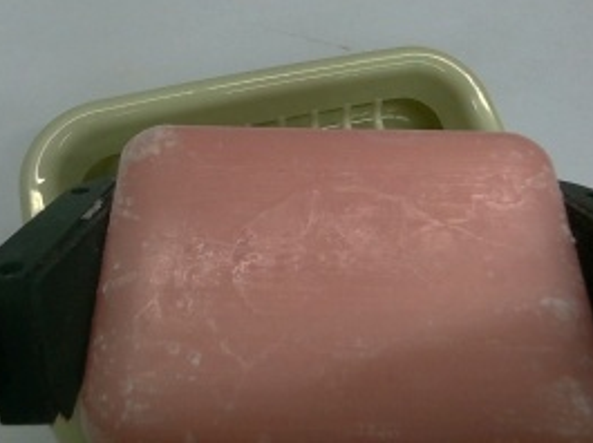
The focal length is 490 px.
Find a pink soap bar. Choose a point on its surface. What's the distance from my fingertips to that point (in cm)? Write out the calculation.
Where the fingertips would meet: pixel (321, 207), depth ~ 11.4 cm
Pink soap bar: pixel (343, 303), depth ~ 6.4 cm
Forward = object depth - fingertip depth = 6.4 - 11.4 = -5.0 cm
Right of the fingertips ~ -0.1 cm
Down from the fingertips ~ 1.0 cm
Distance = sqrt(forward**2 + right**2 + down**2) = sqrt((-5.0)**2 + (-0.1)**2 + 1.0**2) = 5.1 cm
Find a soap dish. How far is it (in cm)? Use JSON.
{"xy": [390, 90], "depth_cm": 14.0}
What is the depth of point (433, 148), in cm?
7.6
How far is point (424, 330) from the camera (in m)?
0.063
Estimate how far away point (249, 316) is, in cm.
6.3
